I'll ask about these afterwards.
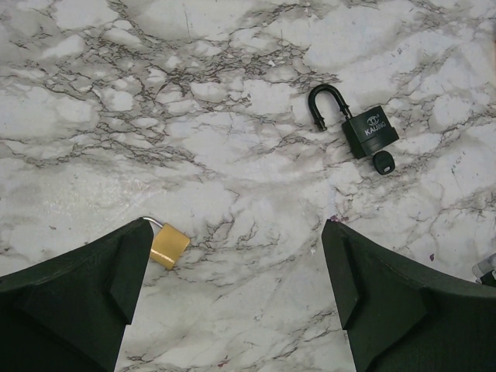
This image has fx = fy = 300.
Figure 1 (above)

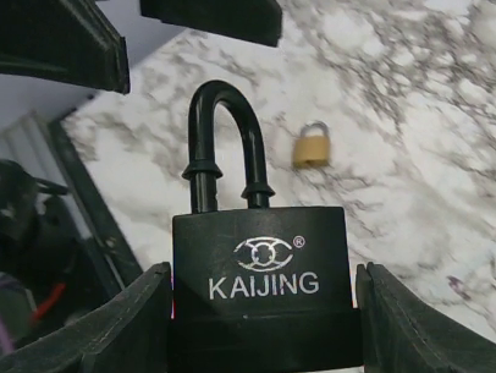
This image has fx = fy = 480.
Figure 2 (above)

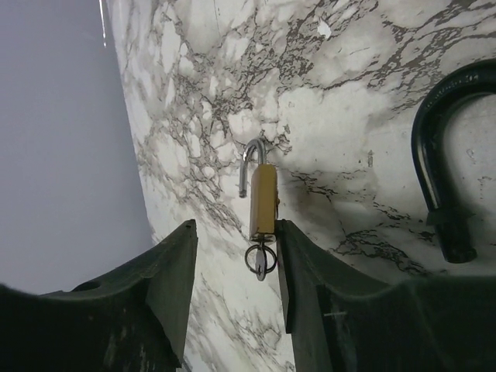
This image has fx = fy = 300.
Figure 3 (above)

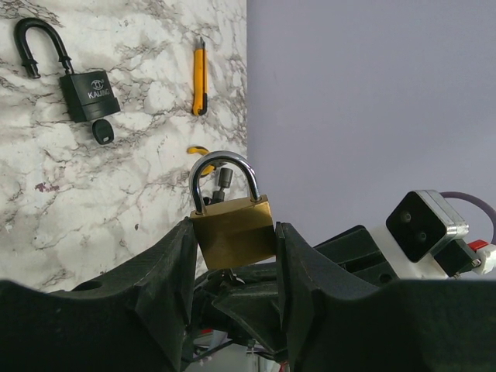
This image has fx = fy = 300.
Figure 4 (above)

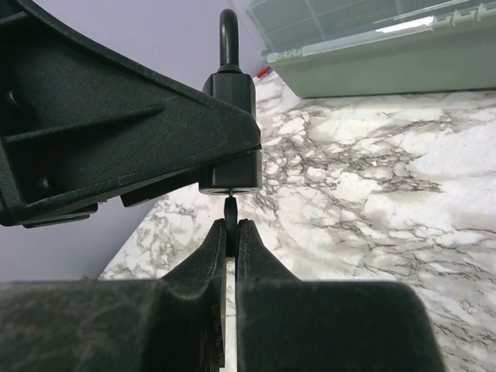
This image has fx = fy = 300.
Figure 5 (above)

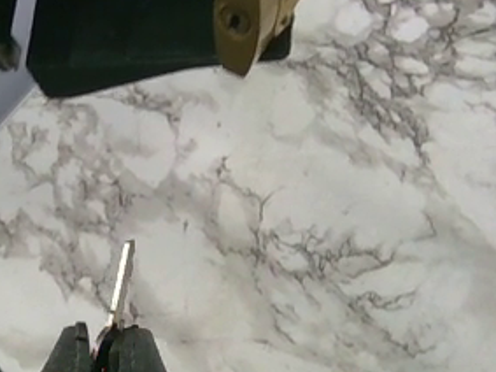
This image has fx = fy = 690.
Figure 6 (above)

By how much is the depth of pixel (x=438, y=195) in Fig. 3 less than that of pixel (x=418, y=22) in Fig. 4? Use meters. 0.613 meters
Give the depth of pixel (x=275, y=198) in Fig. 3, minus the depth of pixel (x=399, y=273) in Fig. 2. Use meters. -0.237 meters
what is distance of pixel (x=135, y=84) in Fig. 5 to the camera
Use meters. approx. 0.107 meters
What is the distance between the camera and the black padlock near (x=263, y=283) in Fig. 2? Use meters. approx. 0.133 meters
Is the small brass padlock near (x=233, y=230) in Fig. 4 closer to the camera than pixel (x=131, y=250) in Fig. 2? yes
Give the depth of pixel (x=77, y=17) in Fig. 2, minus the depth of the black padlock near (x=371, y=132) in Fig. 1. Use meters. -0.222 meters
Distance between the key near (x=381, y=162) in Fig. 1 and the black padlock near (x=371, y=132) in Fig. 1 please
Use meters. approx. 0.040 meters
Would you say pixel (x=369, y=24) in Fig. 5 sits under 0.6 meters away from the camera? yes
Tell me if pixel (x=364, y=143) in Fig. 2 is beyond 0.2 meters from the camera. yes
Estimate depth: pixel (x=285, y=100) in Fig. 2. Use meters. approx. 0.553 meters
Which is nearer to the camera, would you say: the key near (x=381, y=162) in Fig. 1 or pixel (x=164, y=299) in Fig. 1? pixel (x=164, y=299) in Fig. 1
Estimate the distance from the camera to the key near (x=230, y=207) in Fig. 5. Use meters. approx. 0.135 meters
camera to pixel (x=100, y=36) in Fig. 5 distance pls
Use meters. approx. 0.630 meters
